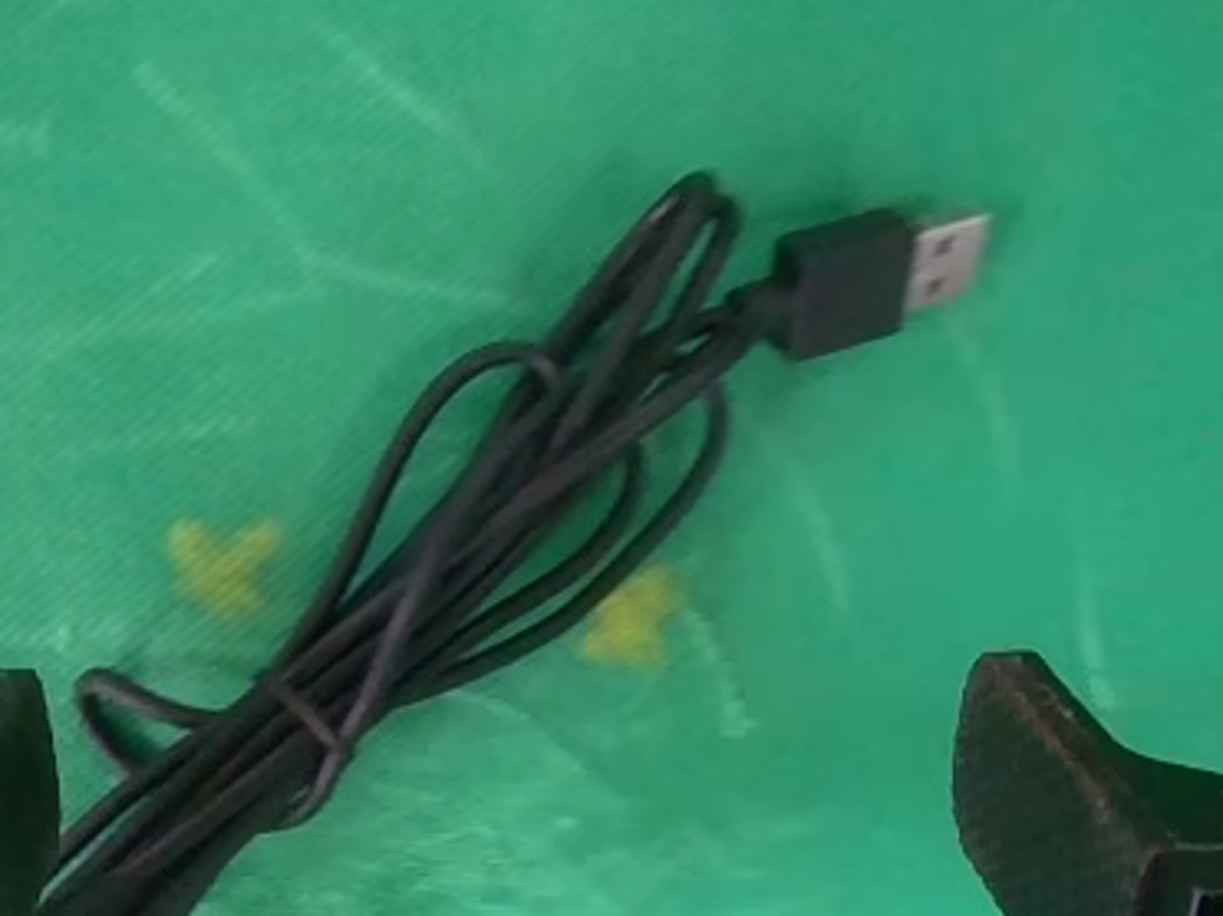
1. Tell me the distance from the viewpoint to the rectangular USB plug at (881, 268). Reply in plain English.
The rectangular USB plug at (881, 268) is at a depth of 183 mm.
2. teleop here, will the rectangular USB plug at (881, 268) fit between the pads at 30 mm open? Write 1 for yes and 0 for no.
1
